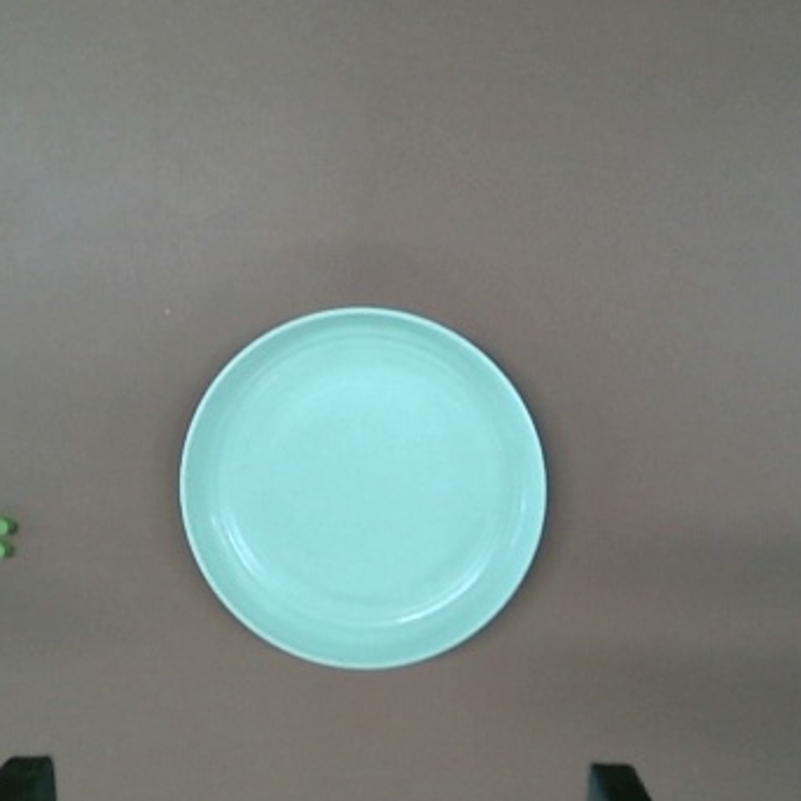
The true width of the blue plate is 19.8 centimeters.
